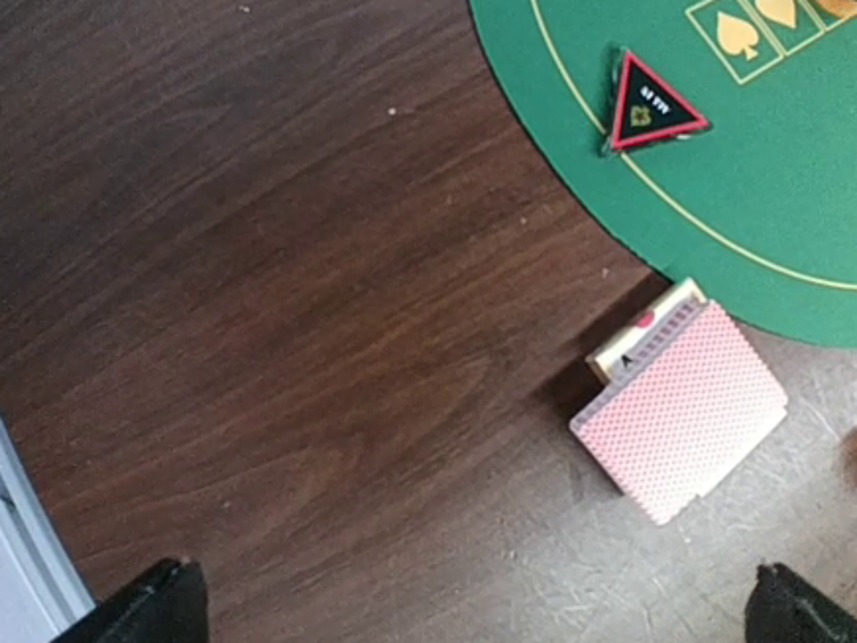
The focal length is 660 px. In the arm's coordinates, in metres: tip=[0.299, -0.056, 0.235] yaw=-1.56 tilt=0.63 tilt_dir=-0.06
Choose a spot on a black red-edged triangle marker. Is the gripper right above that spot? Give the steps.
Black red-edged triangle marker: pixel (651, 111)
Where the gripper would land: (444, 469)
Offset right in the image ≈ 0.109 m
Offset up in the image ≈ 0.187 m
Image right, in the arm's axes = (cos(yaw), sin(yaw)) = (cos(-1.56), sin(-1.56)) = (0.011, -1.000)
Image up, in the arm's axes = (-sin(yaw), cos(yaw)) = (1.000, 0.011)
Move = offset right × image right + offset up × image up = 0.109 × (0.011, -1.000) + 0.187 × (1.000, 0.011) = (0.188, -0.107) m
New position = tip + move = (0.299, -0.056) + (0.188, -0.107) = (0.487, -0.163) m
Distance to move = √(0.188² + (-0.107)²) = 0.216 m
Lined up (within 0.02 m)? 0.216 ≥ 0.02, so no
